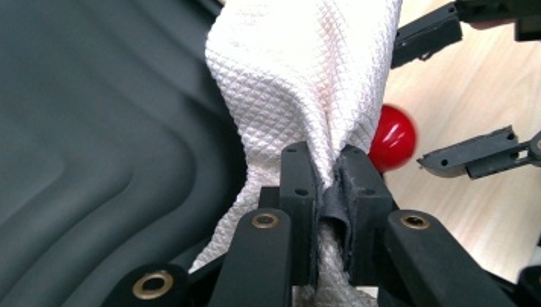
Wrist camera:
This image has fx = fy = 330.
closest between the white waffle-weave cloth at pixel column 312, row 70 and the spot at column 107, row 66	The white waffle-weave cloth at pixel column 312, row 70
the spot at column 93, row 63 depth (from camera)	174 mm
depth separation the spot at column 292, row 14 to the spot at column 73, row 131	52 mm
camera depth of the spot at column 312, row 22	116 mm
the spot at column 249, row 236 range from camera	67 mm
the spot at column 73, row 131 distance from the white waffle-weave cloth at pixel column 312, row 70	129 mm
